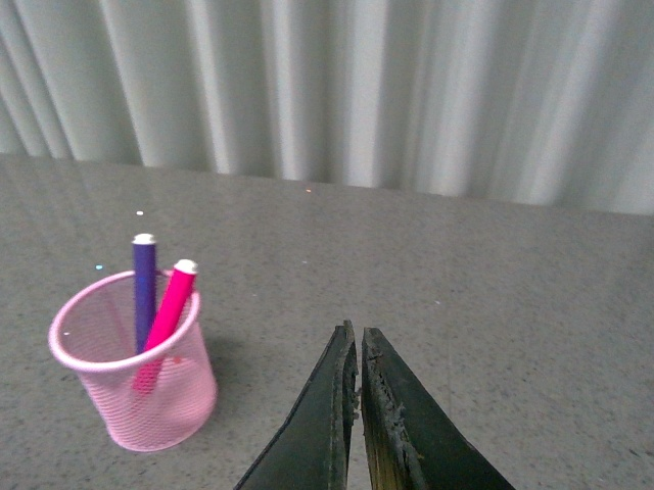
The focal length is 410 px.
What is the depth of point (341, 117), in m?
0.594
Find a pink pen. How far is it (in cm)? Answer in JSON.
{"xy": [180, 285], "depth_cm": 25.9}
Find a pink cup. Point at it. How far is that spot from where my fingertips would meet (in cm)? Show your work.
Where the fingertips would meet: pixel (359, 341), depth ≈ 10.0 cm
Pink cup: pixel (92, 331), depth ≈ 27.5 cm
Forward = object depth - fingertip depth = 27.5 - 10.0 = 17.5 cm
Right of the fingertips ≈ -16.8 cm
Down from the fingertips ≈ 3.3 cm
Distance = sqrt(forward^2 + right^2 + down^2) = sqrt(17.5^2 + (-16.8)^2 + 3.3^2) = 24.5 cm
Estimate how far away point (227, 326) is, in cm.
37.7
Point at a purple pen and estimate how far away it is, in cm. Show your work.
Location: (144, 245)
Edges: (143, 234), (147, 337)
Span in pixels = sqrt((147 - 143)^2 + (337 - 234)^2) = 103 px
Actual span ≈ 7.1 cm
Depth = focal length * actual span / span in pixels = 410 * 7.1 / 103 = 28.3 cm
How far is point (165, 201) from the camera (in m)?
0.577
